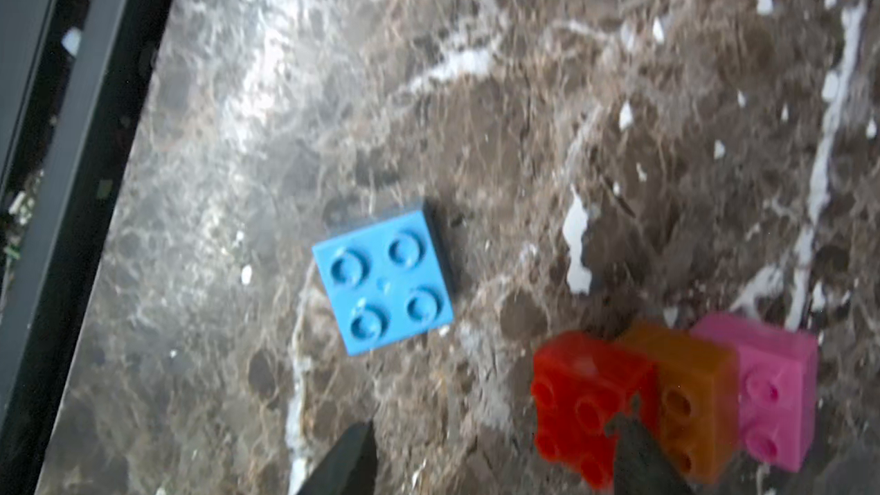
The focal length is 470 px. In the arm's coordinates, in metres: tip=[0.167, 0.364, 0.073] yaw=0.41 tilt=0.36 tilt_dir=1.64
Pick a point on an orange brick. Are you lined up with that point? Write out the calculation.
Orange brick: at (697, 365)
Spot straight below the gripper: (465, 319)
Offset right in the picture ≈ 0.063 m
Offset up in the picture ≈ -0.002 m
Picture right, in the arm's axes = (cos(yaw), sin(yaw)) = (cos(0.41), sin(0.41)) = (0.917, 0.399)
Picture up, in the arm's axes = (-sin(yaw), cos(yaw)) = (-0.399, 0.917)
Move = offset right · picture right + offset up · picture up = 0.063 · (0.917, 0.399) + (-0.002) · (-0.399, 0.917) = (0.059, 0.023) m
Goal = tip + move = (0.167, 0.364) + (0.059, 0.023) = (0.226, 0.387) m
Distance to move = √(0.059² + 0.023²) = 0.063 m
Lined up (within 0.02 m)? 0.063 ≥ 0.02, so no
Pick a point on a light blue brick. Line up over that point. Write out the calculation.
Light blue brick: at (379, 264)
Spot straight below the gripper: (465, 319)
Offset right in the picture ≈ -0.026 m
Offset up in the picture ≈ 0.025 m
Picture right, in the arm's axes = (cos(yaw), sin(yaw)) = (cos(0.41), sin(0.41)) = (0.917, 0.399)
Picture up, in the arm's axes = (-sin(yaw), cos(yaw)) = (-0.399, 0.917)
Move = offset right · picture right + offset up · picture up = -0.026 · (0.917, 0.399) + 0.025 · (-0.399, 0.917) = (-0.034, 0.013) m
Goal = tip + move = (0.167, 0.364) + (-0.034, 0.013) = (0.133, 0.377) m
Distance to move = √((-0.034)² + 0.013²) = 0.036 m
Lined up before the move (within 0.02 m)? 0.036 ≥ 0.02, so no
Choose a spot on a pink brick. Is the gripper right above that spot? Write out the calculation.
Pink brick: at (776, 354)
Spot straight below the gripper: (465, 319)
Offset right in the picture ≈ 0.086 m
Offset up in the picture ≈ 0.001 m
Picture right, in the arm's axes = (cos(yaw), sin(yaw)) = (cos(0.41), sin(0.41)) = (0.917, 0.399)
Picture up, in the arm's axes = (-sin(yaw), cos(yaw)) = (-0.399, 0.917)
Move = offset right · picture right + offset up · picture up = 0.086 · (0.917, 0.399) + 0.001 · (-0.399, 0.917) = (0.078, 0.035) m
Goal = tip + move = (0.167, 0.364) + (0.078, 0.035) = (0.245, 0.399) m
Distance to move = √(0.078² + 0.035²) = 0.085 m
Lined up (within 0.02 m)? 0.085 ≥ 0.02, so no
